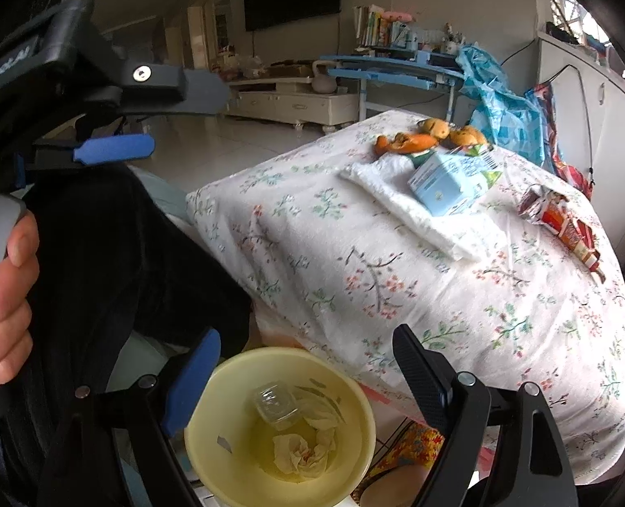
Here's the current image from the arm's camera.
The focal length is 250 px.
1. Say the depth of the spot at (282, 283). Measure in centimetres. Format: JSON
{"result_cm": 22.2}
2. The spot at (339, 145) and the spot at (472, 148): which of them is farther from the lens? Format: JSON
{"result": "spot at (339, 145)"}
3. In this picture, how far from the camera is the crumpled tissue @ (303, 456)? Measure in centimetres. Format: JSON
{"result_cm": 35.2}
